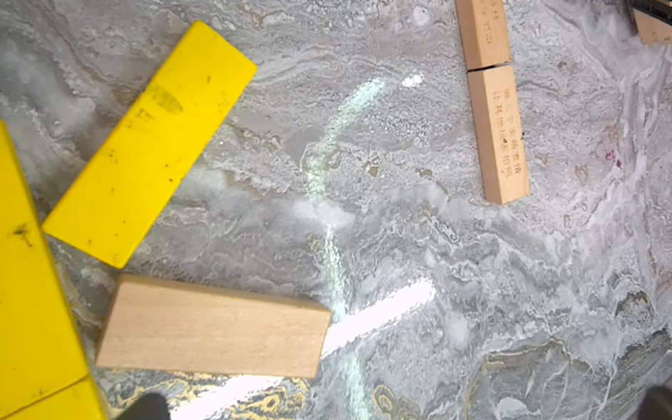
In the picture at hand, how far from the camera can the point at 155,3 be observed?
0.657ft

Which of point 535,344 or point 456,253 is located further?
point 535,344

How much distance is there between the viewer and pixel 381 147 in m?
0.253

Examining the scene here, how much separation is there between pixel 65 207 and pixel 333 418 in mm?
155

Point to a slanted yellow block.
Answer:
[152,142]

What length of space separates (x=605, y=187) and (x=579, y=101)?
0.067m

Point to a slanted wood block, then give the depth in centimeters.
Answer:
(212,325), 21.3 centimeters

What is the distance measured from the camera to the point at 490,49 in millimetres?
257

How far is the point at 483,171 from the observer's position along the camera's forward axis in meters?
0.279

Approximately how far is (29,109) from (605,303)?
364mm

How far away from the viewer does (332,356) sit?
0.256 m

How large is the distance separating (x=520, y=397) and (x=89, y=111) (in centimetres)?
28.8

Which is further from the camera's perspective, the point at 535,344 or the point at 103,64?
the point at 535,344

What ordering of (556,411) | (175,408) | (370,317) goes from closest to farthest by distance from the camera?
(175,408) < (370,317) < (556,411)

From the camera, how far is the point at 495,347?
303 mm

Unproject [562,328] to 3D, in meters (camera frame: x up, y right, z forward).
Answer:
(-0.076, 0.159, 0.329)

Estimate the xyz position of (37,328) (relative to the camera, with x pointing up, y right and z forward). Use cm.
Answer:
(-3.5, -9.8, 18.7)

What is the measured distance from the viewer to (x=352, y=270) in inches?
10.02

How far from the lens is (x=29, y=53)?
0.613ft
